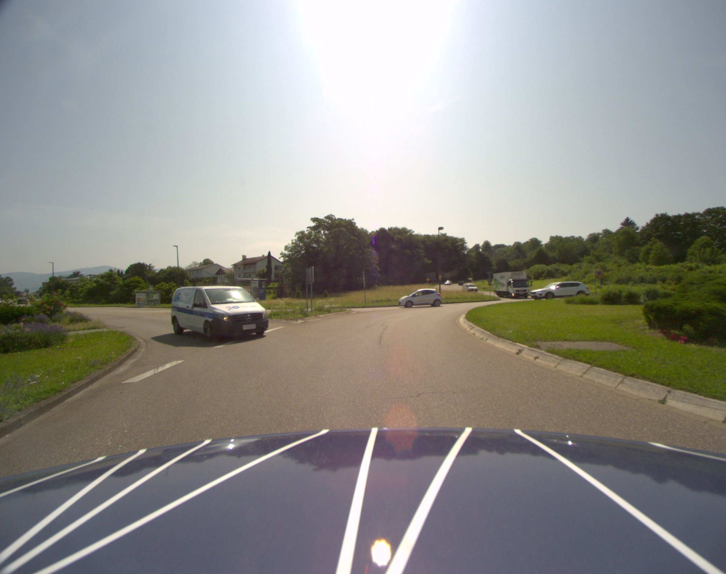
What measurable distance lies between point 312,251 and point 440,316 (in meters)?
58.2

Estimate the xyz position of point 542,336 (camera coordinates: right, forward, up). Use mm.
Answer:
(4779, 7132, -1301)

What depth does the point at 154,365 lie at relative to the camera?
23.0 ft

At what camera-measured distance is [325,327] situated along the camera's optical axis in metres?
12.5

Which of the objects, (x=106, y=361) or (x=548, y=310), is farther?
(x=548, y=310)

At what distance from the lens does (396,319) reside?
14100 mm

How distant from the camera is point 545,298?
23761 millimetres

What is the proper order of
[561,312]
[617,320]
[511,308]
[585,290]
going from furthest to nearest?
[585,290]
[511,308]
[561,312]
[617,320]

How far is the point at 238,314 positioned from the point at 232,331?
23.2 inches

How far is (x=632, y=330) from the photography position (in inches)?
289

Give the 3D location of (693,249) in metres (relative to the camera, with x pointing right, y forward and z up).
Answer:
(89.55, 71.06, 10.10)

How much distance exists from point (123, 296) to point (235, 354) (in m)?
67.3

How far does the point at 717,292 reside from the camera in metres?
5.76

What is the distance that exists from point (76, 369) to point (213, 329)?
2996 millimetres

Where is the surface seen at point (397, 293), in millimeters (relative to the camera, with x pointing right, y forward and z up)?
(7075, 55873, -1183)

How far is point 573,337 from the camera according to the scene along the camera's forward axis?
6.77 m

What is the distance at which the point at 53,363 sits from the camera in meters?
7.16

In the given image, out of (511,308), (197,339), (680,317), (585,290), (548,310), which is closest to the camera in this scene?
(680,317)

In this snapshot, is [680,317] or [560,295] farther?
[560,295]

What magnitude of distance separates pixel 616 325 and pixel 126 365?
13.8m

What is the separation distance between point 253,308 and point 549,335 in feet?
30.5

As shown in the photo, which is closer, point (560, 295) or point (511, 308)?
point (511, 308)

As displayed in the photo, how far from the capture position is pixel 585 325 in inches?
328
